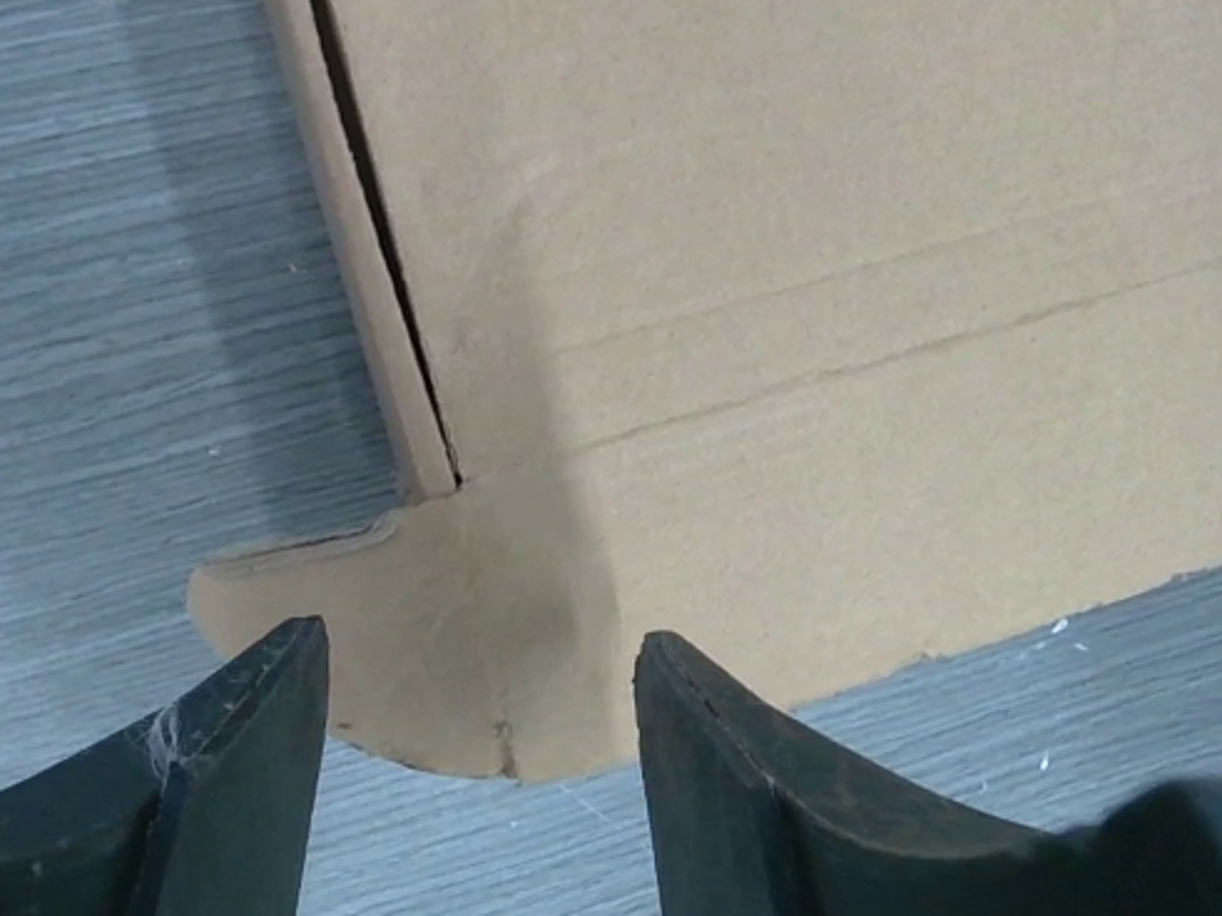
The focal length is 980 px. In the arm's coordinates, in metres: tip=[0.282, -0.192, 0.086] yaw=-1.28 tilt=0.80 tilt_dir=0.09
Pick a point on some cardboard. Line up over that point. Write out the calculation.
Cardboard: pixel (820, 289)
Going straight down, the gripper lands at: (455, 617)
Error right in the picture ≈ 0.067 m
Error up in the picture ≈ 0.057 m
Picture right, in the arm's axes = (cos(yaw), sin(yaw)) = (cos(-1.28), sin(-1.28)) = (0.287, -0.958)
Picture up, in the arm's axes = (-sin(yaw), cos(yaw)) = (0.958, 0.287)
Move = error right × picture right + error up × picture up = 0.067 × (0.287, -0.958) + 0.057 × (0.958, 0.287) = (0.074, -0.048) m
Goal = tip + move = (0.282, -0.192) + (0.074, -0.048) = (0.356, -0.240) m
Length of the move = √(0.074² + (-0.048)²) = 0.088 m
Lined up before the move (within 0.02 m)? 0.088 ≥ 0.02, so no
